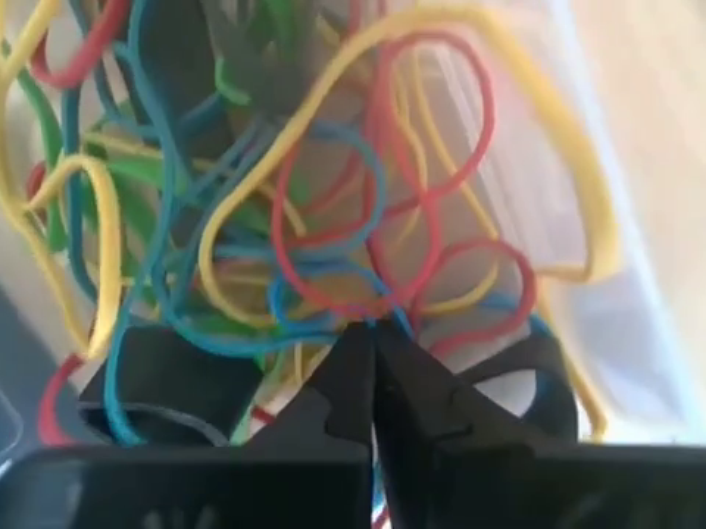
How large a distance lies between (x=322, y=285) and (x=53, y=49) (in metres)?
0.085

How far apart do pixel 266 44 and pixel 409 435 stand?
0.083 metres

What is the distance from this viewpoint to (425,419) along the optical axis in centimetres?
6.5

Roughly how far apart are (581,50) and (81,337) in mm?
139

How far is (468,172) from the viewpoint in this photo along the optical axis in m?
0.108

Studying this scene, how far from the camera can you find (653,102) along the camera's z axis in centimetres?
10.0

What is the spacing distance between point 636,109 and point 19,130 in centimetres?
14.4

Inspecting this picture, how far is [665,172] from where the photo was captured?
0.103 meters

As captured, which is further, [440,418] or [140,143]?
[140,143]

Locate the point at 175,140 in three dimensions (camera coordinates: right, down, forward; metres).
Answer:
(-0.039, -0.027, 0.102)

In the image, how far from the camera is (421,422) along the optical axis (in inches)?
2.56

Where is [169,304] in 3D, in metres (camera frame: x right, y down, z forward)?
(-0.042, 0.009, 0.107)

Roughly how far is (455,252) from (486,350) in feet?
0.080

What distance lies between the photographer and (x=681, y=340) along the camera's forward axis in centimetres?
11.2

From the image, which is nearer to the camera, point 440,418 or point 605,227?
point 440,418

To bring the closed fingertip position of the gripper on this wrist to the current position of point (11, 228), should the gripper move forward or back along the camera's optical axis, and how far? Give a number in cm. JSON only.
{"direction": "forward", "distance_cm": 2.0}

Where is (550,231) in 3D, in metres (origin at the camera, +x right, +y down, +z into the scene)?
(0.044, -0.007, 0.109)

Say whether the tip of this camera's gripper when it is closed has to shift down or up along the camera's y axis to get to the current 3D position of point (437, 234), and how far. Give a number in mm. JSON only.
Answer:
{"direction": "up", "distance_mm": 26}

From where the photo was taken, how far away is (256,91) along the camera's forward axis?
0.103 meters

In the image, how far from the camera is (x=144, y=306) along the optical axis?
0.109 meters

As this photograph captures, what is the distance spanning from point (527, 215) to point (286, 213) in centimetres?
5.4

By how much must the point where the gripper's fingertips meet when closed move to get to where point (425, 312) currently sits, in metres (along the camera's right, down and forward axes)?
(0.013, -0.007, 0.006)

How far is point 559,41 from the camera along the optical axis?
99mm

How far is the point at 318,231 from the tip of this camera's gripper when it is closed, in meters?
0.029

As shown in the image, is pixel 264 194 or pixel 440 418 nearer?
pixel 440 418
